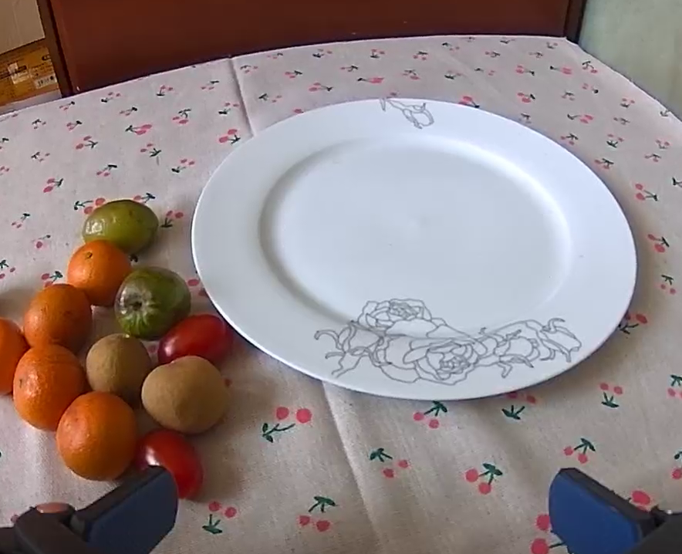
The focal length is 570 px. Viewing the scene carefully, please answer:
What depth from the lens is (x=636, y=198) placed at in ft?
0.974

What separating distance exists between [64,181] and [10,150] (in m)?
0.076

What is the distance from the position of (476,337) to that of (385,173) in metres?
0.114

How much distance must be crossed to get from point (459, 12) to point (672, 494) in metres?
0.402

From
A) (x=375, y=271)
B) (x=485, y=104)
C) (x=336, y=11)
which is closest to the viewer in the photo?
(x=375, y=271)

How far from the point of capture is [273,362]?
0.219m

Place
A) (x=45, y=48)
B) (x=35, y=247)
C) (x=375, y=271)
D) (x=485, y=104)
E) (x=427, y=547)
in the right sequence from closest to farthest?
(x=427, y=547) < (x=375, y=271) < (x=35, y=247) < (x=485, y=104) < (x=45, y=48)

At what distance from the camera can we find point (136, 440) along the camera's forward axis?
18.2cm

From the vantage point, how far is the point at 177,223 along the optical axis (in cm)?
27.4

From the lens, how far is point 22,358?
0.637 feet

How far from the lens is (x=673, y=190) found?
301 mm

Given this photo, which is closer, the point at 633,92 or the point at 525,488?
the point at 525,488

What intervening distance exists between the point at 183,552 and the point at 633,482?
6.24 inches

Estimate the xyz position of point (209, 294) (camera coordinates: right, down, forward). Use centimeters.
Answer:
(-5.3, 0.6, 22.6)

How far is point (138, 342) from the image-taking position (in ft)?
0.674

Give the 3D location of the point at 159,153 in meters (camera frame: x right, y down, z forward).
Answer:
(-0.108, -0.075, 0.327)

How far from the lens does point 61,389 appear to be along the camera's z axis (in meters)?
0.187

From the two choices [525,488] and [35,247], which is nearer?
[525,488]

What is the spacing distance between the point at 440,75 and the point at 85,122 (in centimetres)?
24.7

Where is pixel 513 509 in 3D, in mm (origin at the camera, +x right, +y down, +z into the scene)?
(57, 76, 173)

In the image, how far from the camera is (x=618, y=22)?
412 millimetres

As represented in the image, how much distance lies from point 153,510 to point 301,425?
0.298 feet

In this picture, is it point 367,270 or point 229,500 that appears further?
point 367,270
